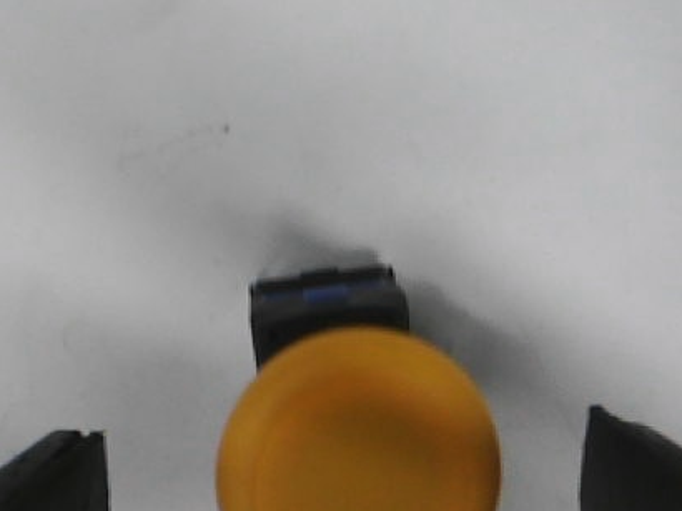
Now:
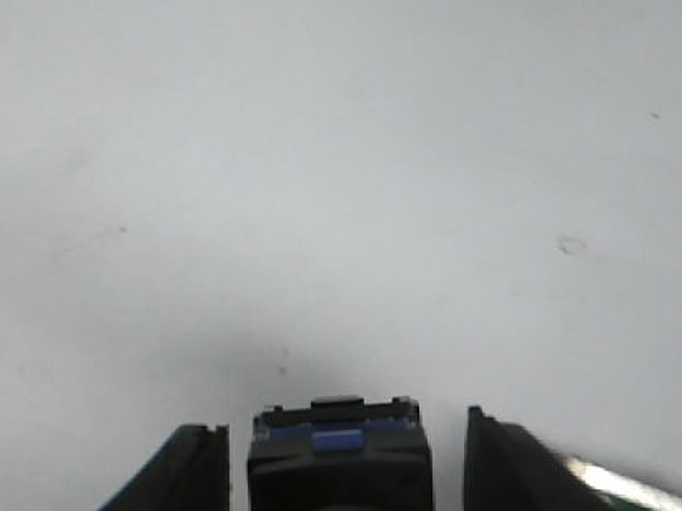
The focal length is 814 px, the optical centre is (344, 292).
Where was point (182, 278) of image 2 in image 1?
[344, 227]
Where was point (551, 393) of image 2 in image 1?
out of view
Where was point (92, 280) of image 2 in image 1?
[213, 215]
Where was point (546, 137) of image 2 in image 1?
out of view
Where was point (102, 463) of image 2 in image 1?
[205, 473]
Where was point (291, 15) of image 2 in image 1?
out of view
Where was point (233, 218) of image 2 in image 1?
[431, 144]
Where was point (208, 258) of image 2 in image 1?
[386, 201]
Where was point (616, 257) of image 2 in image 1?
out of view
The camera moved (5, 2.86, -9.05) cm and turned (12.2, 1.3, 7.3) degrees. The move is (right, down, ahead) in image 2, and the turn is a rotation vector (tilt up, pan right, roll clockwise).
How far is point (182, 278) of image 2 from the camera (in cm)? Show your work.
Same point in image 1: (344, 227)
Lens distortion: small
With the camera's turn undone = (344, 227) rotated by (-12.2, -1.3, -7.3) degrees = (328, 402)
Shift in x = 328 - 182 = 146 px
Pixels from centre = 328 - 344 = -16 px
Depth = (focal length * move right - pixels from centre * move ahead) / shift = (814 * 5 - (-16) * (-9.05)) / 146 = (4070 - 144.8) / 146 = 3925.2 / 146 = 26.9 cm
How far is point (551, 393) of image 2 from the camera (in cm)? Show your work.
Same point in image 1: out of view, so can't triangulate
Depth by eye: about 27.8 cm
